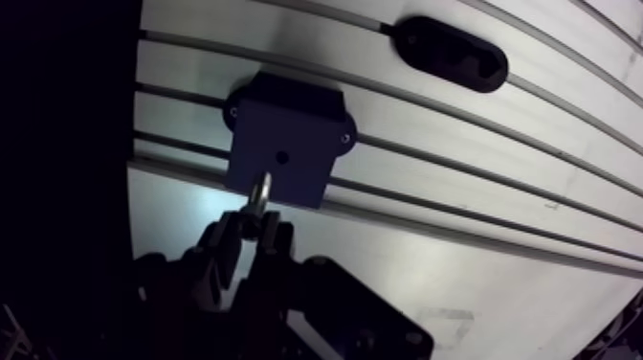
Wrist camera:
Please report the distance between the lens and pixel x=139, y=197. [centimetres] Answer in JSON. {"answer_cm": 35.2}
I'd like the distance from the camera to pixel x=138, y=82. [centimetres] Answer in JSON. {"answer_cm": 30.4}
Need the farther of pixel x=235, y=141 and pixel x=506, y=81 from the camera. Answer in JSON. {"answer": "pixel x=506, y=81"}
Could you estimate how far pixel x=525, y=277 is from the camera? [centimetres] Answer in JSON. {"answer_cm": 41.2}
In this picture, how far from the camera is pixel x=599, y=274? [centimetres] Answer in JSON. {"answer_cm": 41.6}
